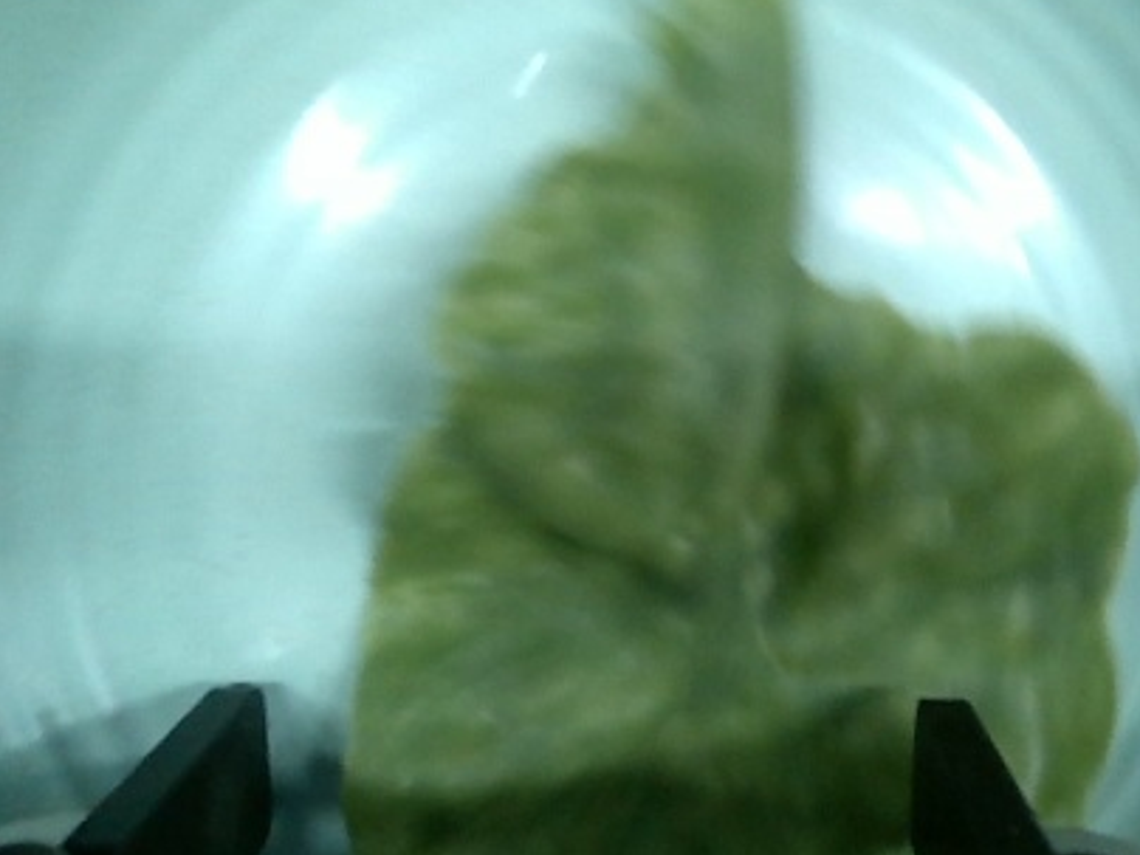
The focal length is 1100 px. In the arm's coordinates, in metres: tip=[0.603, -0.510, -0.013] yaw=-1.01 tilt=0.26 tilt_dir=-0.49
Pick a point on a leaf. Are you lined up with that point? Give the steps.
Leaf: at (737, 636)
Spot straight below the gripper: (595, 750)
Offset right in the picture ~ 0.016 m
Offset up in the picture ~ 0.022 m
Picture right, in the arm's axes = (cos(yaw), sin(yaw)) = (cos(-1.01), sin(-1.01)) = (0.532, -0.847)
Picture up, in the arm's axes = (-sin(yaw), cos(yaw)) = (0.847, 0.532)
Move = offset right * picture right + offset up * picture up = 0.016 * (0.532, -0.847) + 0.022 * (0.847, 0.532) = (0.027, -0.002) m
Target = tip + move = (0.603, -0.510) + (0.027, -0.002) = (0.630, -0.512) m
Length of the move = sqrt(0.027**2 + (-0.002)**2) = 0.027 m
Lined up (within 0.02 m)? 0.027 >= 0.02, so no
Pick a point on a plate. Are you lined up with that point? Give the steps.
Plate: at (7, 356)
Spot straight below the gripper: (595, 750)
Offset right in the picture ~ -0.074 m
Offset up in the picture ~ 0.061 m
Picture right, in the arm's axes = (cos(yaw), sin(yaw)) = (cos(-1.01), sin(-1.01)) = (0.532, -0.847)
Picture up, in the arm's axes = (-sin(yaw), cos(yaw)) = (0.847, 0.532)
Move = offset right * picture right + offset up * picture up = -0.074 * (0.532, -0.847) + 0.061 * (0.847, 0.532) = (0.012, 0.095) m
Target = tip + move = (0.603, -0.510) + (0.012, 0.095) = (0.615, -0.415) m
Length of the move = sqrt(0.012**2 + 0.095**2) = 0.096 m
Lined up (within 0.02 m)? 0.096 >= 0.02, so no
